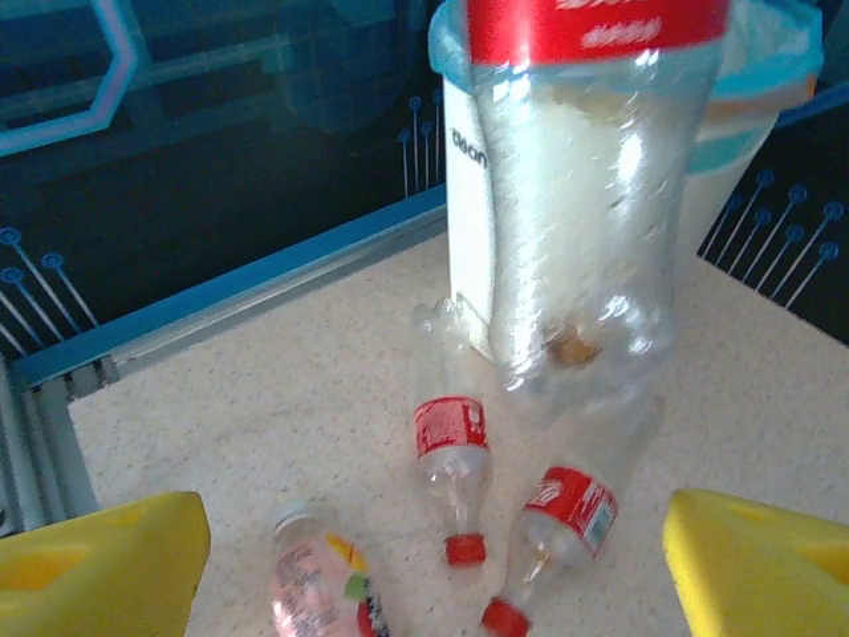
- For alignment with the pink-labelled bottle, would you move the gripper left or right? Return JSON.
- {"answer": "left"}
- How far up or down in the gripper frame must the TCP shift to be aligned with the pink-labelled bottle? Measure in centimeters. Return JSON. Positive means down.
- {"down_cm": 22.6}
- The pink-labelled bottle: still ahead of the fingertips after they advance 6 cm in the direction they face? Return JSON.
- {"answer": true}
